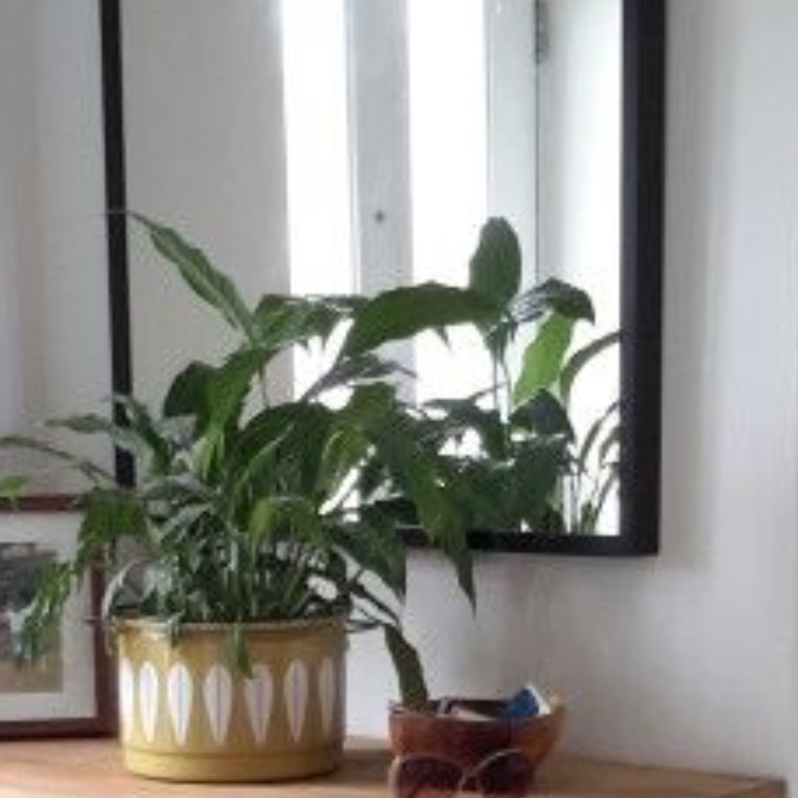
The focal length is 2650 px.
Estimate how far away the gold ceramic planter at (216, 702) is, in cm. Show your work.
Opposite edges: (116, 702), (346, 702)
Physical size: about 22.5 cm
Size in pixels = 346 - 116 = 230 px
Distance from the camera = focal length * physical size / size in pixels = 2650 * 22.5 / 230 = 259.2 cm
